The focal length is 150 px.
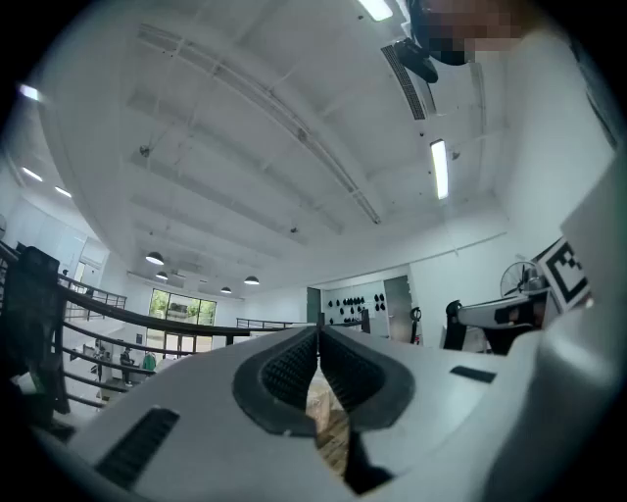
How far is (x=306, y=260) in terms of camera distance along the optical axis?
506.7 centimetres

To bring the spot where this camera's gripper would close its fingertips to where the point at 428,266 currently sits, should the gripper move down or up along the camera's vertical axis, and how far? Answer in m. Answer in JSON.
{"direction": "down", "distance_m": 0.296}

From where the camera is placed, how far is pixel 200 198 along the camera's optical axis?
119.28 inches

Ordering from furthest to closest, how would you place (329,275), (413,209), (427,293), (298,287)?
(298,287), (329,275), (413,209), (427,293)

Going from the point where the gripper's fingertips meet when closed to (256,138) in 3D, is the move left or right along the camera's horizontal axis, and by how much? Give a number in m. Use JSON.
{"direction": "left", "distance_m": 0.960}

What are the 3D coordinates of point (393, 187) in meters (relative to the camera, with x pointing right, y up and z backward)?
(1.641, 1.317, -2.752)

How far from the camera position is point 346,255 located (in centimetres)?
410.6

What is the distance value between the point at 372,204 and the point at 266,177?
2290 millimetres

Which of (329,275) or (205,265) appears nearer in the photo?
(329,275)

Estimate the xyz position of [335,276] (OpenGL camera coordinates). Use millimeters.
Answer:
(582, -740, -4157)

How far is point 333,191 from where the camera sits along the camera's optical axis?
10.121 ft

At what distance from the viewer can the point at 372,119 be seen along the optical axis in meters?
1.611

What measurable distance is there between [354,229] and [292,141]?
285.0 centimetres

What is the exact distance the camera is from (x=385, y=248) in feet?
11.232

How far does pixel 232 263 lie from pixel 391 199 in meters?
6.240

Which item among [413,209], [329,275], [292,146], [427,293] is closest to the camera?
[292,146]

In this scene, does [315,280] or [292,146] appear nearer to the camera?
[292,146]

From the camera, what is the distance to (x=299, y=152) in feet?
7.328

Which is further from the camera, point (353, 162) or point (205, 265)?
point (205, 265)

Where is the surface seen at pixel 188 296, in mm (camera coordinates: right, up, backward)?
(-5680, -2083, -5247)

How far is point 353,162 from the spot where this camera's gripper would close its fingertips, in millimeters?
2694

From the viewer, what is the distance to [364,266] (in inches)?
143.83

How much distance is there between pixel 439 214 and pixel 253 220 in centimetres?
467.3

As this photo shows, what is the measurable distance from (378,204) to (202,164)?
3.815m

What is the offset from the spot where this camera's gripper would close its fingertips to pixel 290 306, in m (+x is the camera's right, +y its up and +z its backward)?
(-0.948, -2.083, -5.237)

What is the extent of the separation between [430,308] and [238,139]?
15.788 ft

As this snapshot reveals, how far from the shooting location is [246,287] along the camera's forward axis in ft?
23.709
